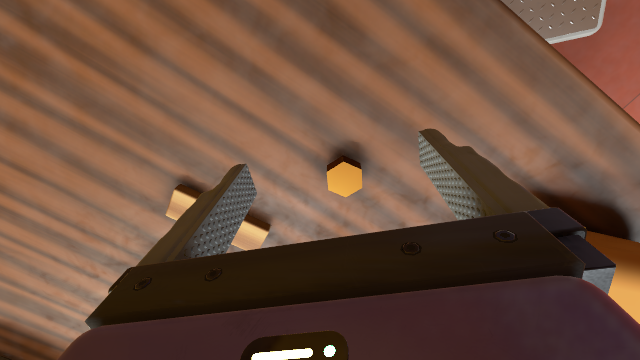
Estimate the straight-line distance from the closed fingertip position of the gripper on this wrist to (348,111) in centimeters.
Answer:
17.2

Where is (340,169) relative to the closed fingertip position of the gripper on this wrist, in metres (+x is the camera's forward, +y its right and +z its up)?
(0.163, 0.017, 0.003)

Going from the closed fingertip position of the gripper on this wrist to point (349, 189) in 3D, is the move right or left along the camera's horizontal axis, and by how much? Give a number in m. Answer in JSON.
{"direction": "right", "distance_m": 0.030}

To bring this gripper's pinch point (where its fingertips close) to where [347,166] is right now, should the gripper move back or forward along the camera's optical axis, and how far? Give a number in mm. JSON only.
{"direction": "forward", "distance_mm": 161}

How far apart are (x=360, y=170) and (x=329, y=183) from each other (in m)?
0.042

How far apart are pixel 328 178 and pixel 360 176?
0.040 metres

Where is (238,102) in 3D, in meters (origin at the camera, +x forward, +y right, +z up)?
(0.340, -0.098, 0.093)

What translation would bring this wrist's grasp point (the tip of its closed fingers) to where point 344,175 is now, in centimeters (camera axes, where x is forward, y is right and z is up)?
(16.6, 2.2, -0.5)

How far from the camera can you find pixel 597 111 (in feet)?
1.070

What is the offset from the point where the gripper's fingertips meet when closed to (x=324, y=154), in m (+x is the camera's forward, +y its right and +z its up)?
(0.179, -0.002, 0.023)

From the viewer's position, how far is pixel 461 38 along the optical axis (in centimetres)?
30.0

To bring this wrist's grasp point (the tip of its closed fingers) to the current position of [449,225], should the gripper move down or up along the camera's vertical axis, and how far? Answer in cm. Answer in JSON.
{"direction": "down", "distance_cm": 2.2}

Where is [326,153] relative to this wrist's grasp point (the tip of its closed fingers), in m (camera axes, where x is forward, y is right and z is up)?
(0.178, 0.000, 0.024)

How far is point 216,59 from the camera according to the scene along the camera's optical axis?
0.320 metres

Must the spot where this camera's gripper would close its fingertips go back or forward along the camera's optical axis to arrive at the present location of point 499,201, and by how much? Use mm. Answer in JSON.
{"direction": "back", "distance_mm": 93}

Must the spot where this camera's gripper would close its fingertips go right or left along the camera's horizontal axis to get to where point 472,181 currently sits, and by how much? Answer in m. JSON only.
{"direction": "right", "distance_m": 0.050}

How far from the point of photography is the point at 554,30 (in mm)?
816

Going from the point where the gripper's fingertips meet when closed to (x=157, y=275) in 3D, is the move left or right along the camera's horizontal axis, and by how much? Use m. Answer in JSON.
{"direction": "left", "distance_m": 0.053}

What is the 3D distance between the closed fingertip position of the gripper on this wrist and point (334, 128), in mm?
172

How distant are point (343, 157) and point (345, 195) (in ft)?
0.161
